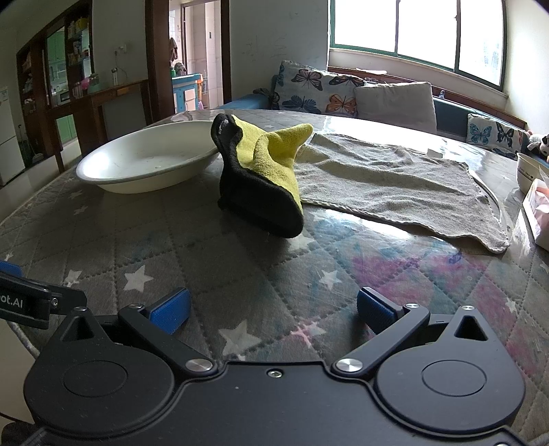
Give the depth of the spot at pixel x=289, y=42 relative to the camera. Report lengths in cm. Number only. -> 158.3
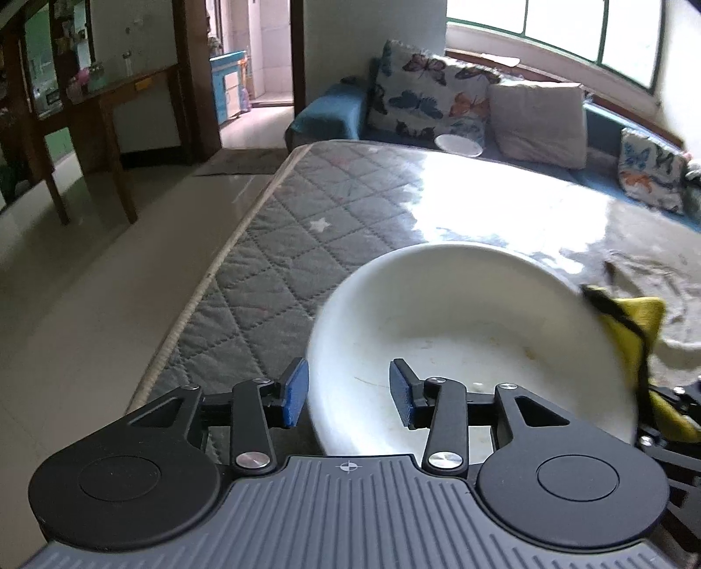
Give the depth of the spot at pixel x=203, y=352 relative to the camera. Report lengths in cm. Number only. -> 23.0
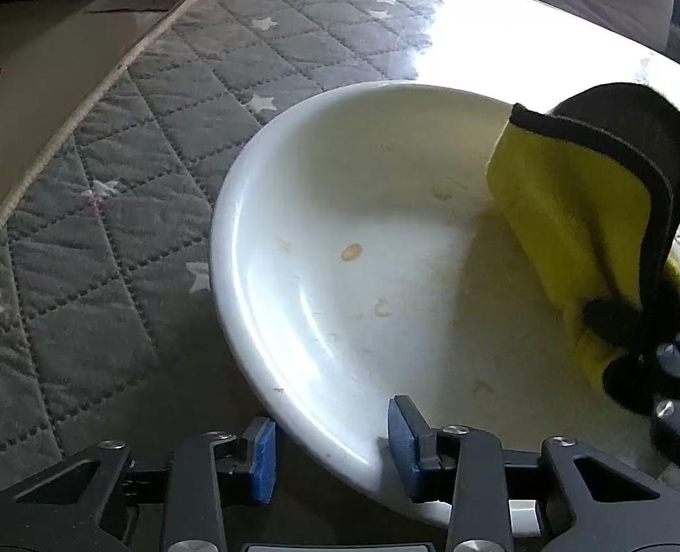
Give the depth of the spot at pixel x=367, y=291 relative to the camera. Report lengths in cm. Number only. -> 20.0
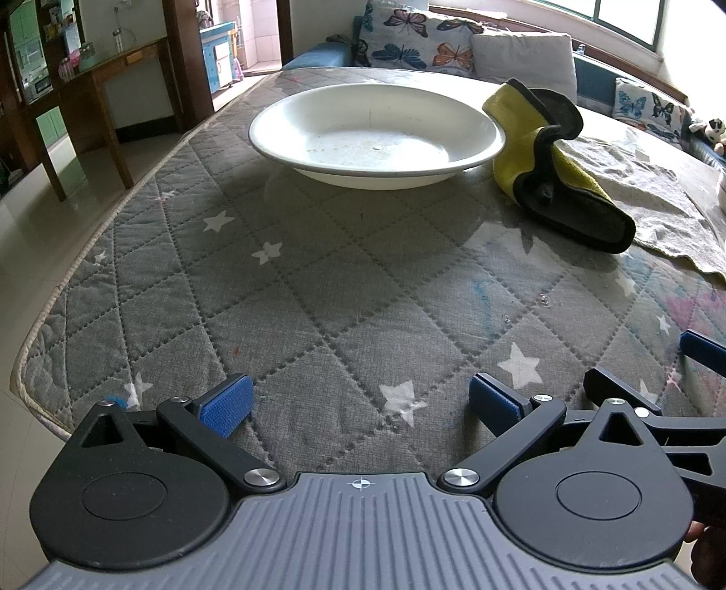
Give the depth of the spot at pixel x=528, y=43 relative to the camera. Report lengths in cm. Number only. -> 117.9
